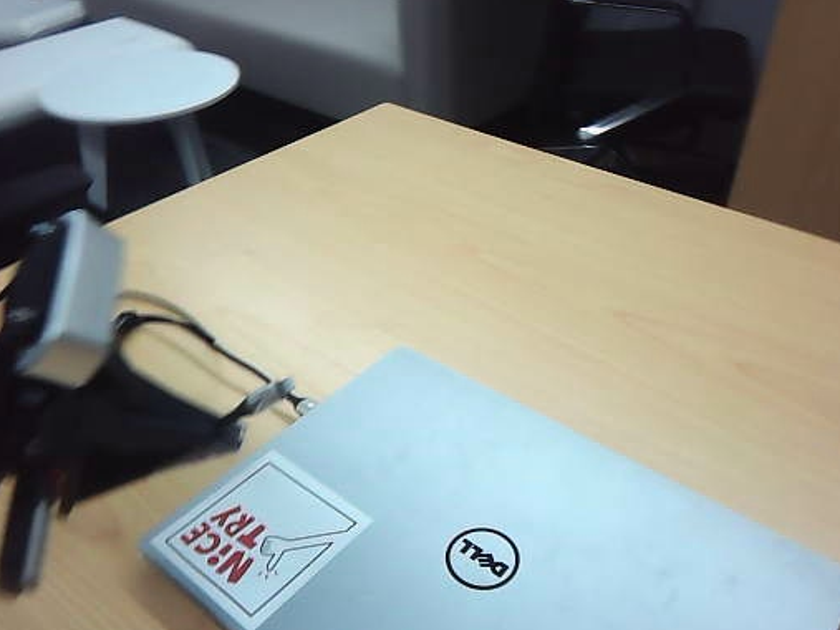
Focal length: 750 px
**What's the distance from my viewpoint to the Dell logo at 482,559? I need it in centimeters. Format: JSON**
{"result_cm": 41.0}

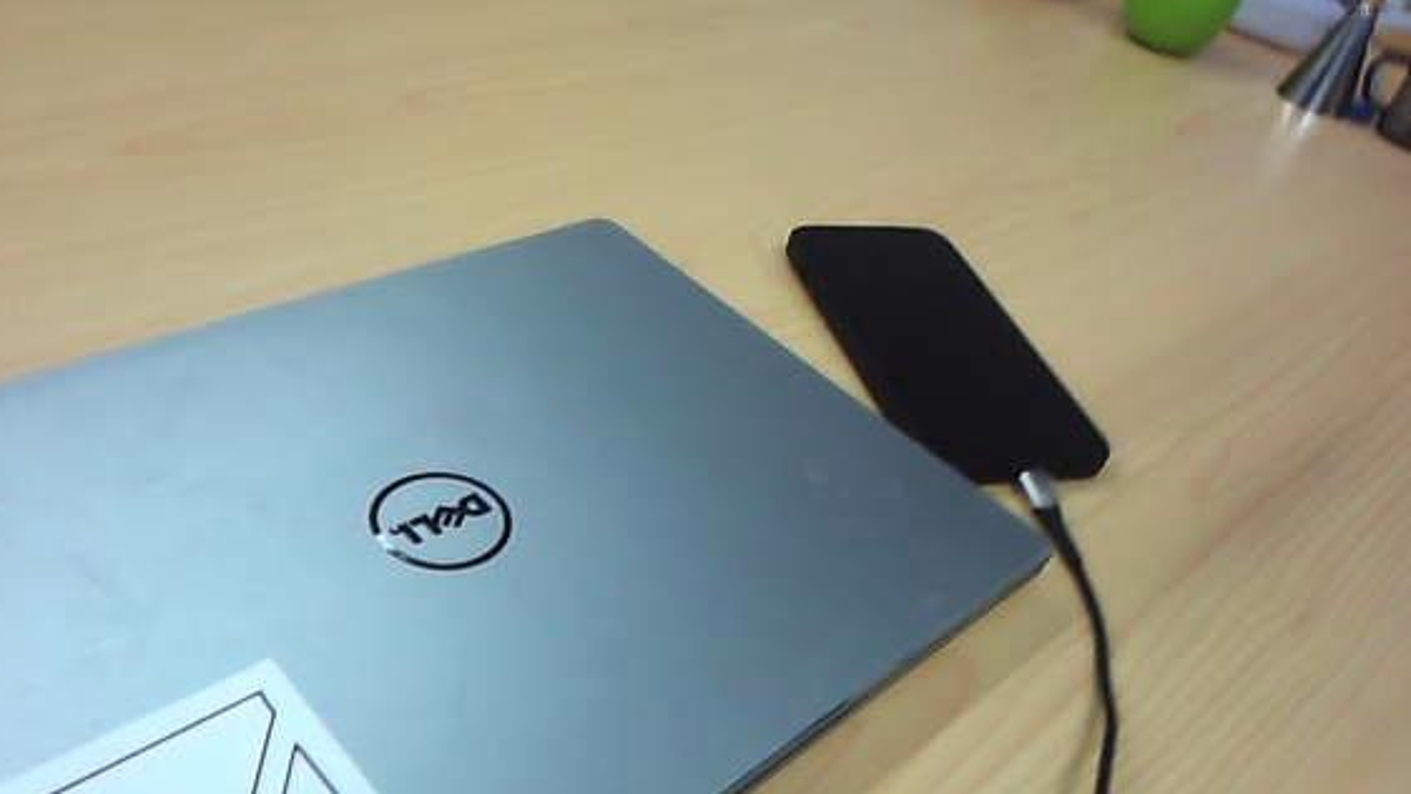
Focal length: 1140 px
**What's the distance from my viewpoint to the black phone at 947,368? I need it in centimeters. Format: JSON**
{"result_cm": 45.2}

